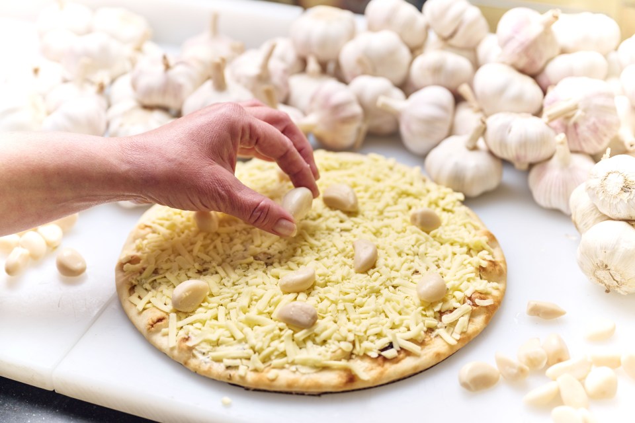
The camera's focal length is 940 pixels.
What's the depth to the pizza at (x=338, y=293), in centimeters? 63.8 centimeters
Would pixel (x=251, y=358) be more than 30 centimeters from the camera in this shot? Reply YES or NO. YES
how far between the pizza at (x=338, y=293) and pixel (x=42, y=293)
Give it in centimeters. 21.2 centimeters
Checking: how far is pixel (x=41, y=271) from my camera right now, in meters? 0.691 meters
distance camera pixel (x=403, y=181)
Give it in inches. 29.8 inches
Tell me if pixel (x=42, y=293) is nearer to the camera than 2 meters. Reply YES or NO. YES
